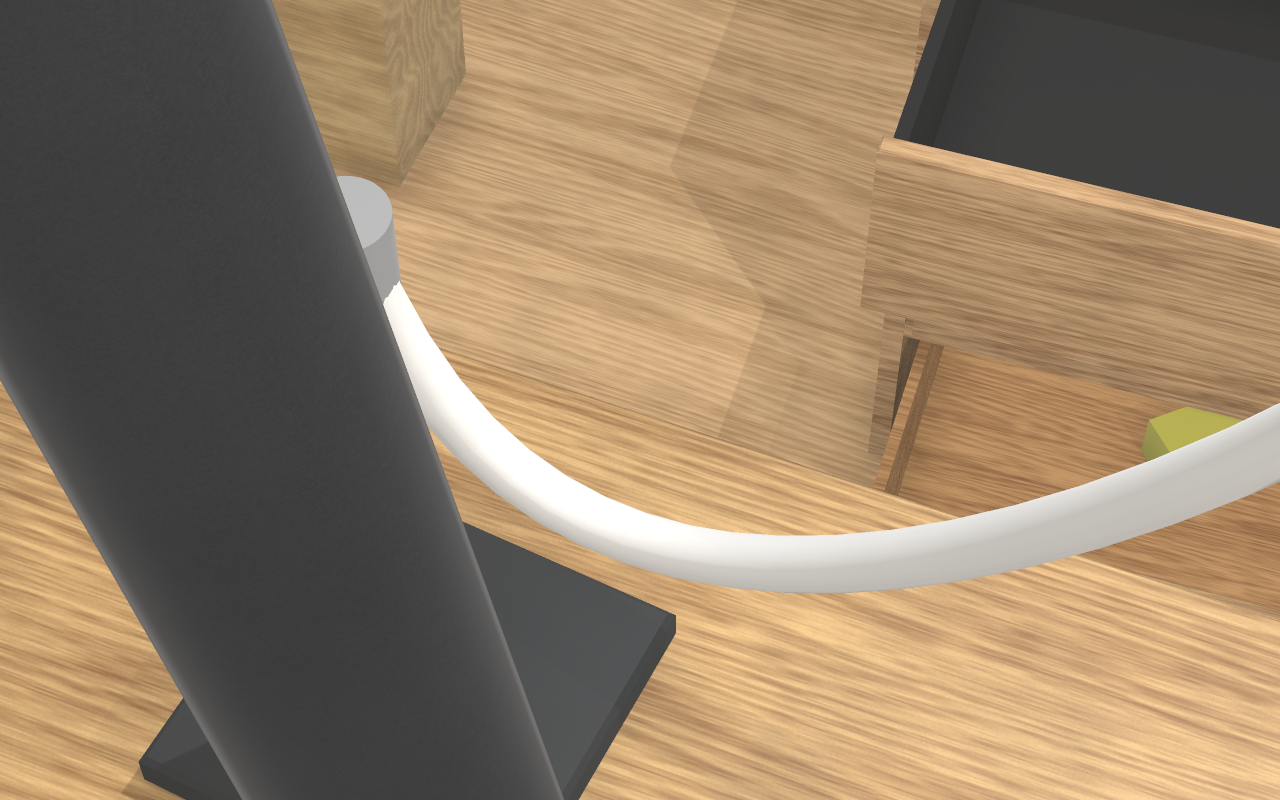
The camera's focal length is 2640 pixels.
Determine whether the surface at (897, 485) is positioned at a distance of less than 3 ft from the camera. Answer yes or no.
Answer: no
Has the surface at (43, 396) got more than 0.6 ft of space between it and the camera? Answer yes or no.
Answer: yes
For my depth test, please say which of the surface at (139, 323) and the surface at (503, 599) is the farther object.
Answer: the surface at (503, 599)
What's the 3D distance the surface at (897, 485) to the surface at (503, 599)?
Answer: 3.6 ft
Does the surface at (561, 306) fall at a range of less than 10 ft from the camera? Answer yes or no.
Answer: yes
